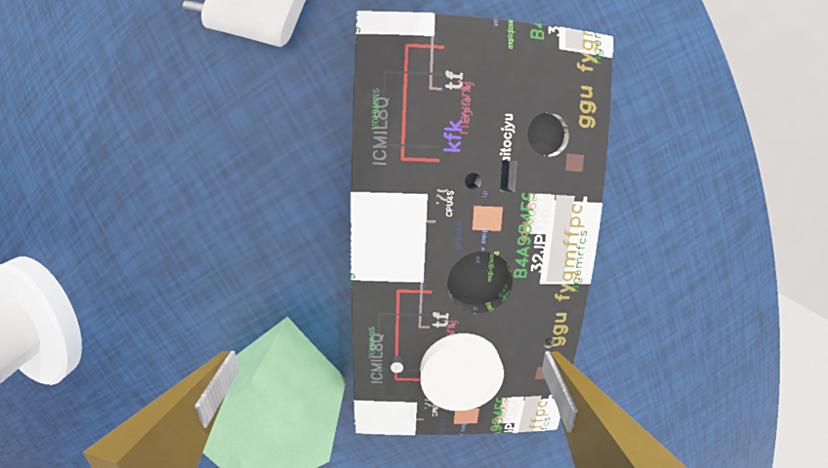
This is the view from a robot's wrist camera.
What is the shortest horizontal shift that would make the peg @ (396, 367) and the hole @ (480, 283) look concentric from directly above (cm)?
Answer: 5.6
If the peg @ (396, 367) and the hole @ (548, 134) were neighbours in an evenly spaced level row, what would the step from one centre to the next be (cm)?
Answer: 12.7
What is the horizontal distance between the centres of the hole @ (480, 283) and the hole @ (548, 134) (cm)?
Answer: 7.3
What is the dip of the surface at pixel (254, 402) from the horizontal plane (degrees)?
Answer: 1
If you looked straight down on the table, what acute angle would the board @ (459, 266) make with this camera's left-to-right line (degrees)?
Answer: 88
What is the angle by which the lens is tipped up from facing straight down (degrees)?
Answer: 15
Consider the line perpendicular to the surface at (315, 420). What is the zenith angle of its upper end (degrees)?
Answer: 90
